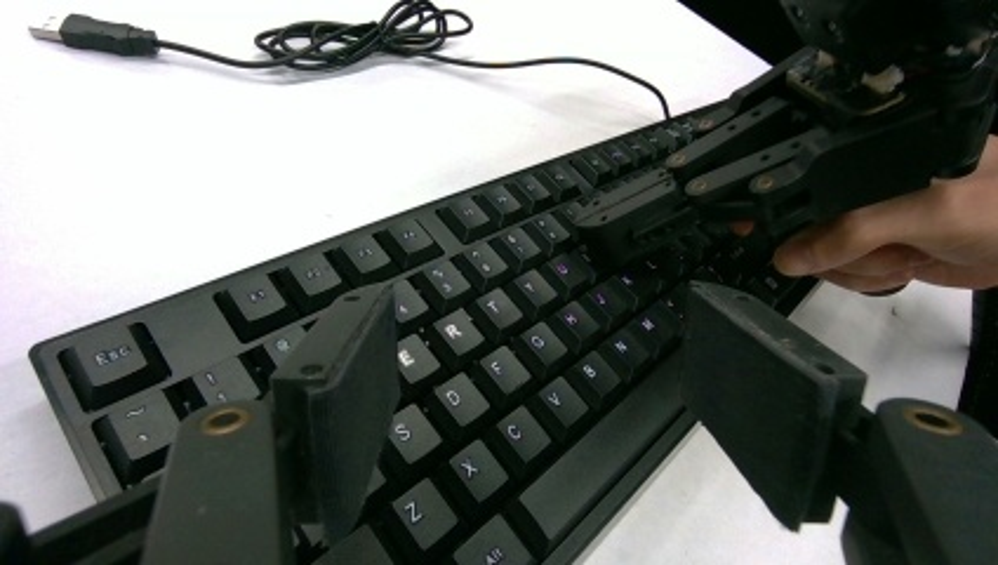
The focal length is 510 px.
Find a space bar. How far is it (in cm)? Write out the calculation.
Pixel: (556, 500)
Edge pixels: (586, 433), (624, 471)
Size in pixels = sqrt((624 - 586)^2 + (471 - 433)^2) = 54 px
Actual size: about 1.7 cm
Distance = focal length * actual size / size in pixels = 510 * 1.7 / 54 = 16.1 cm
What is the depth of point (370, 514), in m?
0.131
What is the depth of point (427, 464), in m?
0.142
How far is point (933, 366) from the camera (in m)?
0.279
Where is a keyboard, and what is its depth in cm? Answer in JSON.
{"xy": [542, 420], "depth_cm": 16.4}
